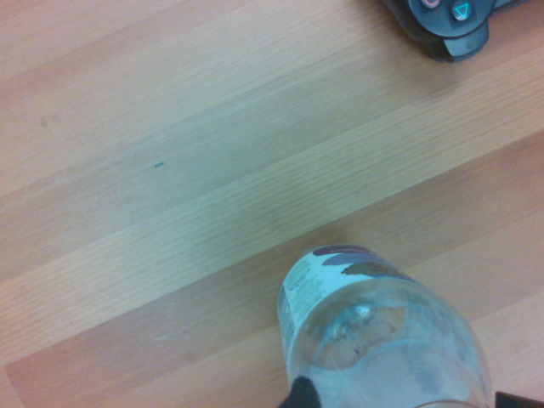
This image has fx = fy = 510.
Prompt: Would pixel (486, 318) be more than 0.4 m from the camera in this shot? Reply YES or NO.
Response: NO

